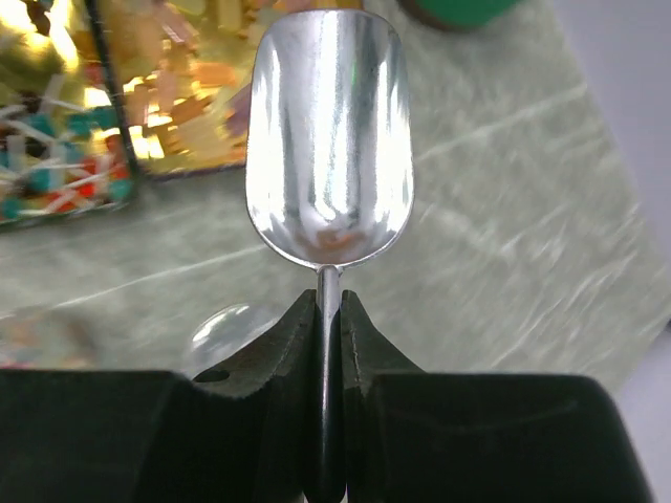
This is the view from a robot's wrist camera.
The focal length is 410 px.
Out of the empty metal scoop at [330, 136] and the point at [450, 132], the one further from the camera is the point at [450, 132].
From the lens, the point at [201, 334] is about twelve inches away.
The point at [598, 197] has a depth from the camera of nineteen inches.
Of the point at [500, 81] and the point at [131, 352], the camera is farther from the point at [500, 81].
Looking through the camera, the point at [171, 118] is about eleven inches away.
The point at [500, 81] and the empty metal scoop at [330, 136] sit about fourteen inches from each other.
